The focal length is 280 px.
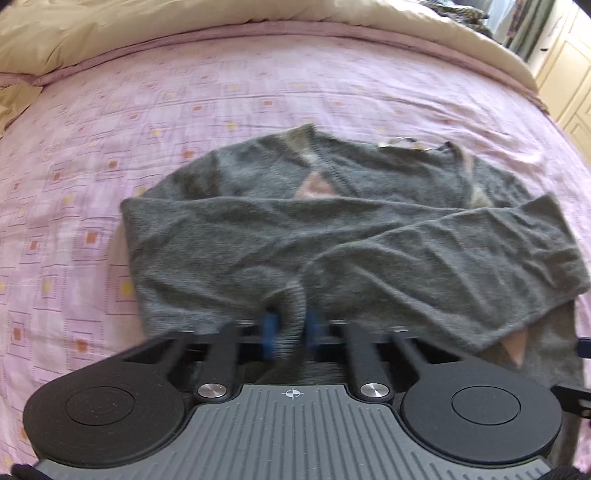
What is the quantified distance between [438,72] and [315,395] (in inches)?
24.06

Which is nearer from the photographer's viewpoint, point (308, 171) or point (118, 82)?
point (308, 171)

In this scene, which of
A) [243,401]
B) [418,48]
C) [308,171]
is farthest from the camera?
[418,48]

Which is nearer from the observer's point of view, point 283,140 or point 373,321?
point 373,321

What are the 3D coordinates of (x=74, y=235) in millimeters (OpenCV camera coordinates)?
(-186, -10, 181)

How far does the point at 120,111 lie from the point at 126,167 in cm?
12.6

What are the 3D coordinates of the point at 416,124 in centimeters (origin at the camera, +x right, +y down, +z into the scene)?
(15.5, -15.3, 29.7)

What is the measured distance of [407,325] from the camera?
149 millimetres

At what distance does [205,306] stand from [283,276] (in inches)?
2.01

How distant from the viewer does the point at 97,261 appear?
0.174 m

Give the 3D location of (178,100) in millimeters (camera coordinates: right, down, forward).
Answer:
(-139, -179, 283)

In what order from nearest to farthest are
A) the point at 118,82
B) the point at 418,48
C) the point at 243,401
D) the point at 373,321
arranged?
1. the point at 243,401
2. the point at 373,321
3. the point at 118,82
4. the point at 418,48

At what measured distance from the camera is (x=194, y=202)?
0.188 metres

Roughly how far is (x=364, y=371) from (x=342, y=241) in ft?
0.409

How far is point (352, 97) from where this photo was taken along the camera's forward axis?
1.008 feet

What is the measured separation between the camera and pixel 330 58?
14.84 inches

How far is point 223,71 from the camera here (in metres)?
0.329

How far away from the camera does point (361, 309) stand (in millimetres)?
154

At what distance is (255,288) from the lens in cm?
16.4

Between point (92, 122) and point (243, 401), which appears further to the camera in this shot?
point (92, 122)

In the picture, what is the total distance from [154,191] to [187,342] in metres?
0.155

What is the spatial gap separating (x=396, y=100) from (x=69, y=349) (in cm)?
44.7

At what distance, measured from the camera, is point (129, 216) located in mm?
173
